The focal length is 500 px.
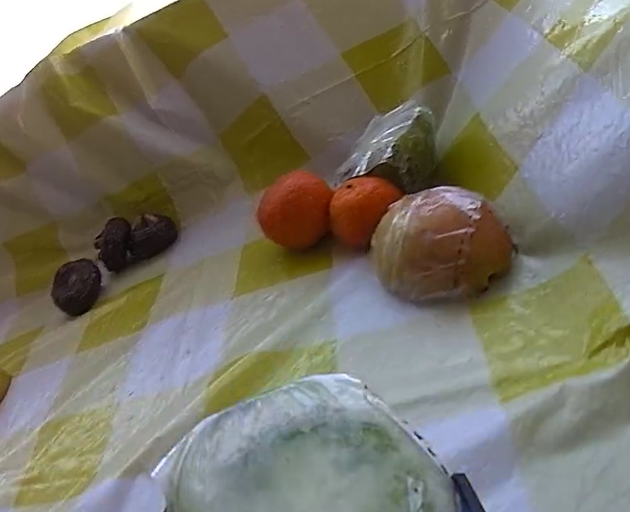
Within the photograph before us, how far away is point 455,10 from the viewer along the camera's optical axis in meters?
0.303

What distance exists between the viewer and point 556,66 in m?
0.205

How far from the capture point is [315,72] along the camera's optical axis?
0.325m

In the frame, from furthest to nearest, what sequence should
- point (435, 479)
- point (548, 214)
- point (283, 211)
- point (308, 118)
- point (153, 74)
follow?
point (153, 74), point (308, 118), point (283, 211), point (548, 214), point (435, 479)

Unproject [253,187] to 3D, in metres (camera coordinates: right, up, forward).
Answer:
(-0.044, 0.050, 0.358)

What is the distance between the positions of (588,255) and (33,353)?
0.342m

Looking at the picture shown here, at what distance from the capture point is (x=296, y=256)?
0.278 m

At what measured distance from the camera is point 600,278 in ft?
0.555

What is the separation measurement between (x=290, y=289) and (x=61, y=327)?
185 millimetres

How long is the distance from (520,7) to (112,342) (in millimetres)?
312

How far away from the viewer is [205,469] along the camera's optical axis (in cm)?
8.8

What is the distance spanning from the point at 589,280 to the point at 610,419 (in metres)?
0.061

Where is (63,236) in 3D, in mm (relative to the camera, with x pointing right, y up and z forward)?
(-209, 25, 387)

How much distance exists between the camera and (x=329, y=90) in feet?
1.057

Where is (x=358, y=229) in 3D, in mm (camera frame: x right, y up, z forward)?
(21, 13, 245)

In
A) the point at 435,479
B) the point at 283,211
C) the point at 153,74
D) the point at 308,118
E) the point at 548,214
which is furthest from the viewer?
the point at 153,74

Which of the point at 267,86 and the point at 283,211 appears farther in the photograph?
the point at 267,86

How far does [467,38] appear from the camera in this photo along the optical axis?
29.6cm

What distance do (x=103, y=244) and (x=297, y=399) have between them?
28.9cm

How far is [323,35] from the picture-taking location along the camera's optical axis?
32.5cm

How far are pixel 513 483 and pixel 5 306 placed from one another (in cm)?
42.8

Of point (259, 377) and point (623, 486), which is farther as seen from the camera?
point (259, 377)

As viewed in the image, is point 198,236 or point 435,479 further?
point 198,236
